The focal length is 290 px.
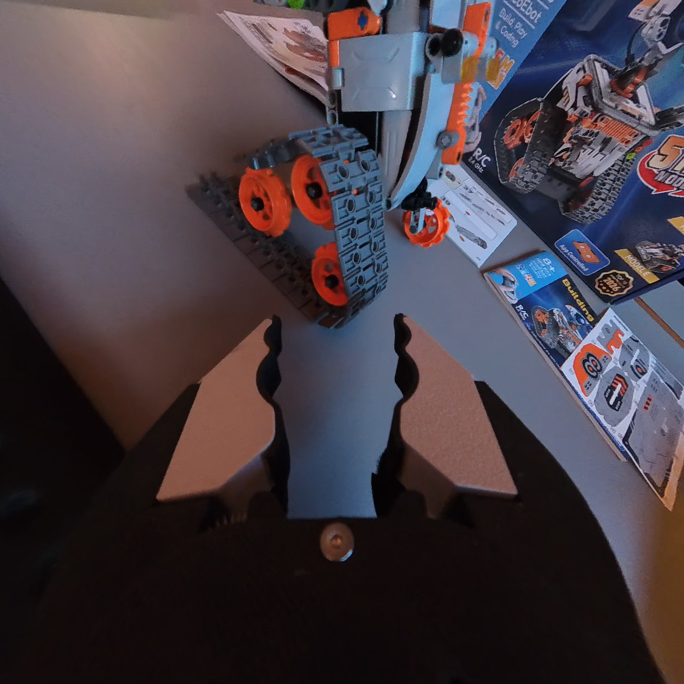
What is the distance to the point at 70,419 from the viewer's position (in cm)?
10.8

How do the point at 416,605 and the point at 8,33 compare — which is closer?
the point at 416,605

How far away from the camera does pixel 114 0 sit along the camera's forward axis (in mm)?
242

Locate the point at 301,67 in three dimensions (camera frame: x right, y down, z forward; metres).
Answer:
(-0.040, -0.274, 0.286)

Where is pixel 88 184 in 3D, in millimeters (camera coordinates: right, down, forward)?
(-145, -90, 165)

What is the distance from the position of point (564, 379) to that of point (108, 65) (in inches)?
16.87

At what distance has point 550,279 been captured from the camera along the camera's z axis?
0.982ft

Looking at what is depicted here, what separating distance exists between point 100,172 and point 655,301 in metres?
0.608

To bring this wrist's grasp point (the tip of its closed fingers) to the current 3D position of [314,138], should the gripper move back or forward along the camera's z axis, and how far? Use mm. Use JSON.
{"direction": "back", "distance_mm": 32}

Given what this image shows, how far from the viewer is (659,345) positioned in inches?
13.28

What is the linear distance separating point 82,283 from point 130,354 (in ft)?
0.147

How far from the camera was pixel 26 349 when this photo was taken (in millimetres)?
114

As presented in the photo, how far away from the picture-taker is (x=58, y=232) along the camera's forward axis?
0.484 ft

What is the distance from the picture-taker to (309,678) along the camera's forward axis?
0.122 ft

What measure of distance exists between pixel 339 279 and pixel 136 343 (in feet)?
0.351

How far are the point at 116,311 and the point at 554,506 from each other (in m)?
0.182

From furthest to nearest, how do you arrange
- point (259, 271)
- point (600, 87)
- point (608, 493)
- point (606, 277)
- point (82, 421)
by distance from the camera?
point (606, 277)
point (600, 87)
point (608, 493)
point (259, 271)
point (82, 421)

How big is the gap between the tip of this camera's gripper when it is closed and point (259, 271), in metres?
0.066

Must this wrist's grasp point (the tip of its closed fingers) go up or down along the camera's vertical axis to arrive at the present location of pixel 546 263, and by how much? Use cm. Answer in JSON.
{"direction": "up", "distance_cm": 7.1}

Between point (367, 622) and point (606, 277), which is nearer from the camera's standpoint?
point (367, 622)

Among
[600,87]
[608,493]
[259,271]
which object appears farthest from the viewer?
[600,87]

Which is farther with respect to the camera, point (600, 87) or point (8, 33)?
point (600, 87)

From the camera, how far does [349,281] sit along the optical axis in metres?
0.149

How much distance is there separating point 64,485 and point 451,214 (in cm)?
33.2

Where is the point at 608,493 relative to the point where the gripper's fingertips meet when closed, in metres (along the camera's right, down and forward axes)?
(0.195, 0.123, 0.056)

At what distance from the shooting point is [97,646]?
0.040m

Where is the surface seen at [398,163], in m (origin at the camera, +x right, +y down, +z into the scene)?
(0.028, -0.089, 0.144)
